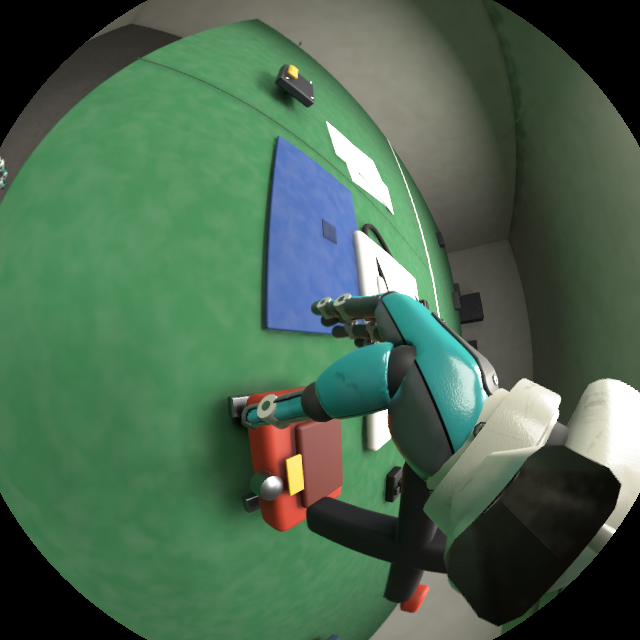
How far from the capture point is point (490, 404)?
3.6 centimetres

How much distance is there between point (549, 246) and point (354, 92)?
4.201 meters

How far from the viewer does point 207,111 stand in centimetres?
25.8

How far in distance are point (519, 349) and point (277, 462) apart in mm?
7804

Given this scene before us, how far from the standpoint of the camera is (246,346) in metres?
0.297

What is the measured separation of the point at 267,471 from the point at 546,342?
6.292 meters

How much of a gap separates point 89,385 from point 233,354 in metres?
0.194

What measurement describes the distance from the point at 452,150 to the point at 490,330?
17.874 ft

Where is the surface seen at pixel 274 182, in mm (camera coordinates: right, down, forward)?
(-90, -272, 369)

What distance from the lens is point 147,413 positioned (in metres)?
0.175

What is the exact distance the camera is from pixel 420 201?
2424 millimetres

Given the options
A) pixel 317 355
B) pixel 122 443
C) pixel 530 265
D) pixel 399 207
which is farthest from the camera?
pixel 530 265

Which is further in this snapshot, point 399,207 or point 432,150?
point 432,150

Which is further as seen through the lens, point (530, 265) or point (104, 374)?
point (530, 265)

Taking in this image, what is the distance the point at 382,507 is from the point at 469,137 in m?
4.654

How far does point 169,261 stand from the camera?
0.223 m

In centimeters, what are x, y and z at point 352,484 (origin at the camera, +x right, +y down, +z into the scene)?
(8.0, 40.4, 42.9)

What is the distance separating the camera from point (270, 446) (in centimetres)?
19.8

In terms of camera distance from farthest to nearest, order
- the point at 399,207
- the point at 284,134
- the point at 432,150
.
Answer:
1. the point at 432,150
2. the point at 399,207
3. the point at 284,134

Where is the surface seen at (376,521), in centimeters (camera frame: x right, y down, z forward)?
(3.8, 13.6, 10.0)

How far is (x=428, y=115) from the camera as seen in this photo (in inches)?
77.10

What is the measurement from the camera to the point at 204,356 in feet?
0.807

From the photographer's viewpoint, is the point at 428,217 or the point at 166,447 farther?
the point at 428,217
